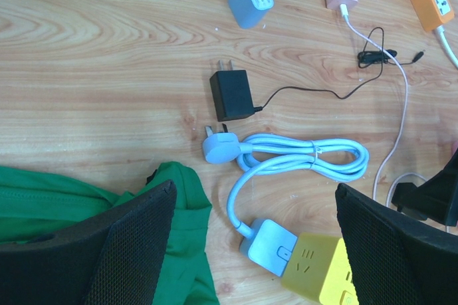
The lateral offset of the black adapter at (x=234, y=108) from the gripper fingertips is 2 cm left.
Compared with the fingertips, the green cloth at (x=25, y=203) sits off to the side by 18 cm left.
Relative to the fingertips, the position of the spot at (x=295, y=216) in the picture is lower.
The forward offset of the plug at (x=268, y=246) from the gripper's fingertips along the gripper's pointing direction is 3 cm.
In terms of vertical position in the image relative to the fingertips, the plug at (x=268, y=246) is further down.
